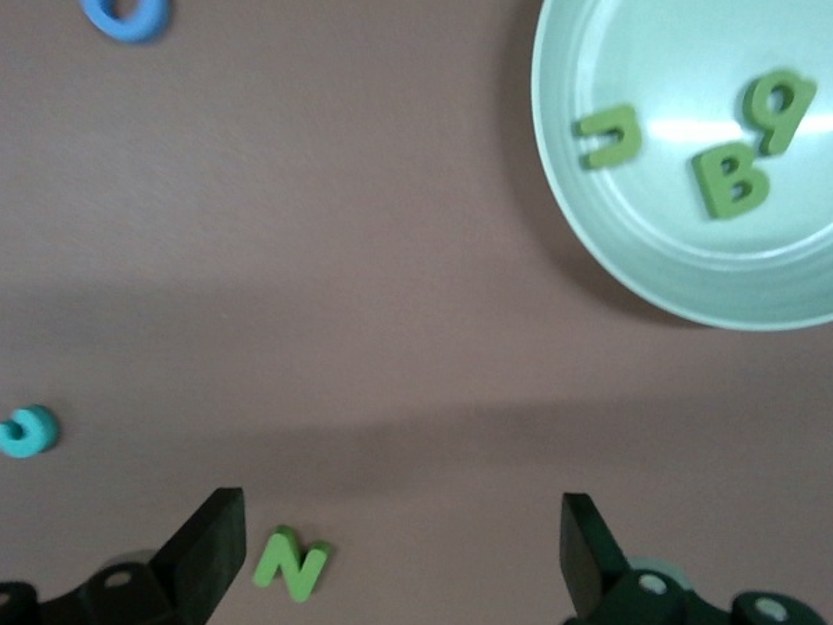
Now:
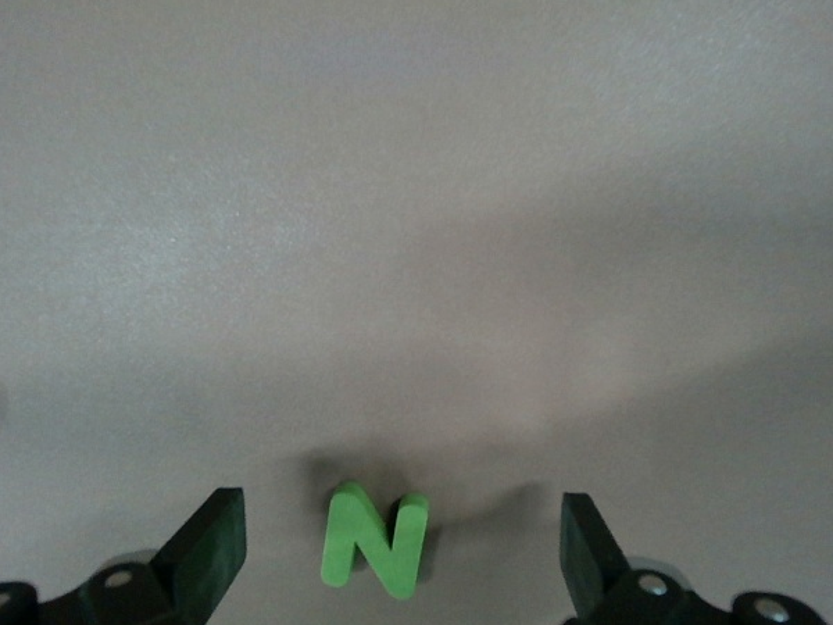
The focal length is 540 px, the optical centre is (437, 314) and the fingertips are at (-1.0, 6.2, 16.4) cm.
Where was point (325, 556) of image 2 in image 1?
[259, 568]
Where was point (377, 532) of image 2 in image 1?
[293, 561]
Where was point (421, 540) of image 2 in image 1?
[319, 570]
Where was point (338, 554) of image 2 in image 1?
[266, 568]
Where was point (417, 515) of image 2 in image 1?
[320, 556]
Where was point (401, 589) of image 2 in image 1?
[300, 596]
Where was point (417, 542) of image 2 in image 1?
[316, 571]
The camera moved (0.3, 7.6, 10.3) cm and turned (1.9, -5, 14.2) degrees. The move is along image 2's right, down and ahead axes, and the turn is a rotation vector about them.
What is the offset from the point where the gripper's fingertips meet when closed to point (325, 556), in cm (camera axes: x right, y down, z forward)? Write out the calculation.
Same point in image 1: (259, 568)
Lens distortion: small
Without the rotation = (259, 568) rotated by (-1.9, 5, -14.2) degrees = (376, 615)
Parallax in y = 615 - 556 = 59 px
Pixels from centre = 615 - 314 = 301 px
Depth = (focal length * move down - pixels from centre * move ahead) / parallax = (540 * 7.6 - 301 * 10.3) / 59 = (4104 - 3100.3) / 59 = 1003.7 / 59 = 17.0 cm
Right of the camera = (x - centre x) * depth / focal length = (325 - 437) * 17.0 / 540 = -3.5 cm
Down from the camera = (y - centre y) * depth / focal length = (556 - 314) * 17.0 / 540 = 7.6 cm
Offset = (right, down, depth) - fingertips = (-3.5, 7.6, 17.0) - (-1.0, 6.2, 16.4) = (-2.5, 1.4, 0.6) cm
Between the fingers? maybe
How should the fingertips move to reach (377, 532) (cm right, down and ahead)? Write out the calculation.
Same point in image 1: (293, 561)
Lens distortion: small
Without the rotation = (293, 561) rotated by (-1.9, 5, -14.2) degrees = (407, 601)
Parallax in y = 601 - 532 = 69 px
Pixels from centre = 601 - 314 = 287 px
Depth = (focal length * move down - pixels from centre * move ahead) / parallax = (540 * 7.6 - 287 * 10.3) / 69 = (4104 - 2956.1) / 69 = 1147.9 / 69 = 16.6 cm
Right of the camera = (x - centre x) * depth / focal length = (377 - 437) * 16.6 / 540 = -1.8 cm
Down from the camera = (y - centre y) * depth / focal length = (532 - 314) * 16.6 / 540 = 6.7 cm
Offset = (right, down, depth) - fingertips = (-1.8, 6.7, 16.6) - (-1.0, 6.2, 16.4) = (-0.8, 0.5, 0.2) cm
Between the fingers? yes
